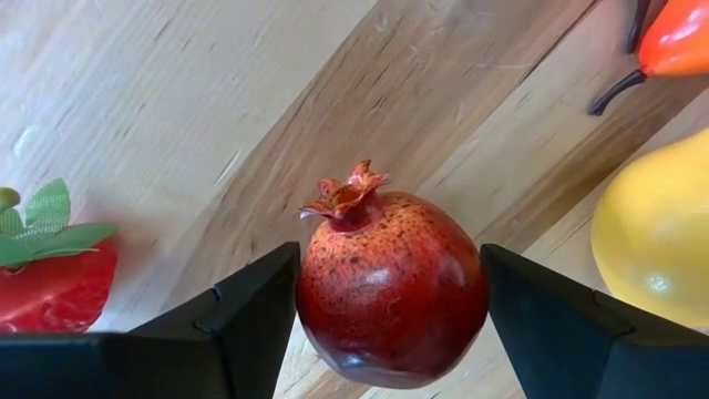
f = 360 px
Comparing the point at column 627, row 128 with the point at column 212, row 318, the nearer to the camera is the point at column 212, row 318.
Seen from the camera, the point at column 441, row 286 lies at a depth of 7 centimeters.
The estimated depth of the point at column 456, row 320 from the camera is 8 centimeters.
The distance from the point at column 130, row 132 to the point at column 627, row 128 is 14 centimeters.
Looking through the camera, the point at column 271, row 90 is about 9 centimeters away.
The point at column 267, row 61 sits 9 centimeters from the camera.
